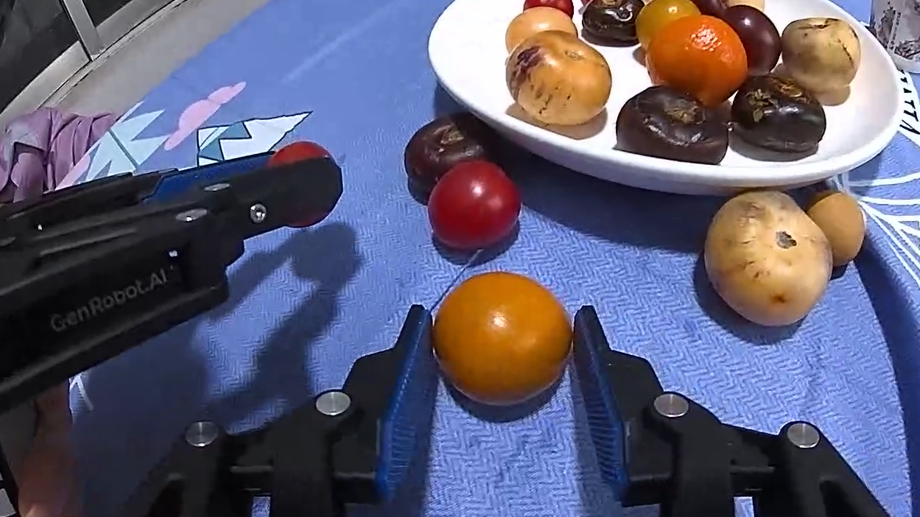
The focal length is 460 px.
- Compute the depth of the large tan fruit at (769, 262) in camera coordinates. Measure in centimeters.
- 11.6 cm
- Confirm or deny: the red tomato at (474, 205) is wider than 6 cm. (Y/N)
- N
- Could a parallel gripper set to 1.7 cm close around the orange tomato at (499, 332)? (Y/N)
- N
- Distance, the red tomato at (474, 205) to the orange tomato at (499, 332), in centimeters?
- 5.3 cm
